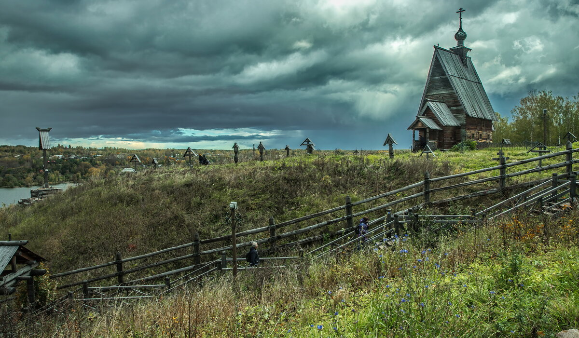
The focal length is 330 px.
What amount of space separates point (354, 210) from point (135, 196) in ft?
37.4

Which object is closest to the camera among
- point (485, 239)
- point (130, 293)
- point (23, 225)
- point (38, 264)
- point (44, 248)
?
point (485, 239)

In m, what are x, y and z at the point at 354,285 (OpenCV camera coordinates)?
(1.09, 1.96, 5.48)

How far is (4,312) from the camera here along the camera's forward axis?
20.0 feet

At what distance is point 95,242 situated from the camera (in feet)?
45.3

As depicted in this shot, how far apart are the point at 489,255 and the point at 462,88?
101 ft

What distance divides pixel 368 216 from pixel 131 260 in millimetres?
8977

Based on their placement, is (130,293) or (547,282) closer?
(547,282)

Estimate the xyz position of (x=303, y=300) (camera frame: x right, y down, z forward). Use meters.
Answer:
(0.21, 1.93, 4.80)

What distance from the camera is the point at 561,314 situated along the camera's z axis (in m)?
3.52

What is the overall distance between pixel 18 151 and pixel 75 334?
7454 cm

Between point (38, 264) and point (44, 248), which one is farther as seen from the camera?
point (44, 248)

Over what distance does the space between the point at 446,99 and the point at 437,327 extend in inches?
1245

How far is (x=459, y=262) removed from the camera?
17.8ft

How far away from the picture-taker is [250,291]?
5.95 m

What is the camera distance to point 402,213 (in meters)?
11.8

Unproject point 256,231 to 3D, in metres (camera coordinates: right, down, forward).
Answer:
(-1.11, 2.14, 11.16)

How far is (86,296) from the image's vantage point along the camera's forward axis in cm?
995

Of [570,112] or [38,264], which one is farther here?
[570,112]

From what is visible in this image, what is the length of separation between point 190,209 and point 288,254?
20.6ft

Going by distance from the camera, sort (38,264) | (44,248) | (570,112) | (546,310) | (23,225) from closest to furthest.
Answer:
(546,310) < (38,264) < (44,248) < (23,225) < (570,112)

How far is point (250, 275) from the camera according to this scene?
8.91 metres

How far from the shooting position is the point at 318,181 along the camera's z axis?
16781 millimetres
